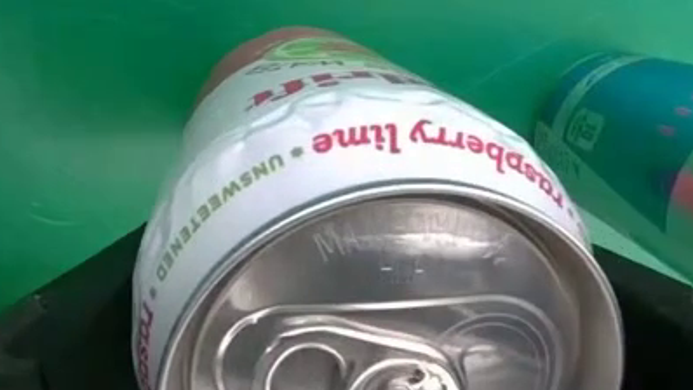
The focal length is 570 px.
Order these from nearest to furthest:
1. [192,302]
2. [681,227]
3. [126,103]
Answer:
[192,302]
[681,227]
[126,103]

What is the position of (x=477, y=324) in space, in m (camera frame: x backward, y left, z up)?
(-0.074, -0.016, -0.016)

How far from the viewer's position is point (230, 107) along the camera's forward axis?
9.1 cm

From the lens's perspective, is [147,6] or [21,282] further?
[21,282]

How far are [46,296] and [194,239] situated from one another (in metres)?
0.02

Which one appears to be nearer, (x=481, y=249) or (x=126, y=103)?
(x=481, y=249)

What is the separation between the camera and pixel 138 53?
6.37 inches

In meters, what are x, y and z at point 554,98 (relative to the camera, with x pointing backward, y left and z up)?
(-0.196, -0.070, 0.033)

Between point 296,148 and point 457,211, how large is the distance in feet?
0.07

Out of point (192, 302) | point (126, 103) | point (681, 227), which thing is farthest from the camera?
point (126, 103)

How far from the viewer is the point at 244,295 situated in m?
0.07

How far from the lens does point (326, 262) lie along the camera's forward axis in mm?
68

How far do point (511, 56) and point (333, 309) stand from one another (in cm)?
14.6

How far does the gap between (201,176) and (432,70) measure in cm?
12.9

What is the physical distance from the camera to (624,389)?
81mm

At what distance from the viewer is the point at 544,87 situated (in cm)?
19.7

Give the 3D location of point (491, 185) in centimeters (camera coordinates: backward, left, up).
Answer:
(-6.7, -1.7, 0.1)

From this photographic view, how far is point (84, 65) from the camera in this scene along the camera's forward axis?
159mm

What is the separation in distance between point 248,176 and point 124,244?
0.115 ft

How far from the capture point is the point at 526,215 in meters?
0.07

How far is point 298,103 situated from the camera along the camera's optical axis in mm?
74

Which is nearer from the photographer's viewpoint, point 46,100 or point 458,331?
point 458,331
